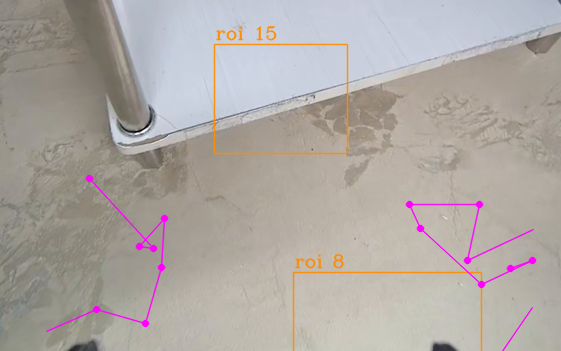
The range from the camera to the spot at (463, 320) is three hundred fifty-two millimetres.
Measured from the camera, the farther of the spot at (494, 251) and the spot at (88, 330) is the spot at (494, 251).
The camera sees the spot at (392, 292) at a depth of three hundred fifty-five millimetres.
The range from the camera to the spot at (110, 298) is three hundred thirty-five millimetres.
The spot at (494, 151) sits four hundred sixteen millimetres from the camera.
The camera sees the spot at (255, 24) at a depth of three hundred seventy-three millimetres.
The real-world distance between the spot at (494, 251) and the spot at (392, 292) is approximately one hundred one millimetres.
